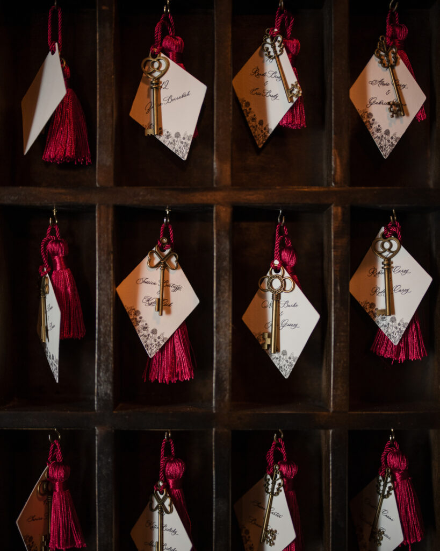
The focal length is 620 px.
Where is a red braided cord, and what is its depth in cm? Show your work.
Pixel: (49, 30)
Edge pixels: (53, 53), (54, 6)
Span in pixels = sqrt((54 - 53)**2 + (53 - 6)**2) = 47 px
Real span ~ 3.8 cm
Distance = focal length * real span / span in pixels = 620 * 3.8 / 47 = 50.1 cm
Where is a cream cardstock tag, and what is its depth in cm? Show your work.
Pixel: (400, 287)
Edge pixels: (380, 230), (398, 342)
Span in pixels = sqrt((398 - 380)**2 + (342 - 230)**2) = 113 px
Real span ~ 9.2 cm
Distance = focal length * real span / span in pixels = 620 * 9.2 / 113 = 50.5 cm
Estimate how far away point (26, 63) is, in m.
0.524
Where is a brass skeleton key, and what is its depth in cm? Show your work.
Pixel: (275, 291)
Edge pixels: (271, 353), (280, 266)
Span in pixels = sqrt((280 - 271)**2 + (353 - 266)**2) = 87 px
Real span ~ 7.1 cm
Distance = focal length * real span / span in pixels = 620 * 7.1 / 87 = 50.6 cm
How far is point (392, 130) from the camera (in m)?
0.504
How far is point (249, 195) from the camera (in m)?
0.483
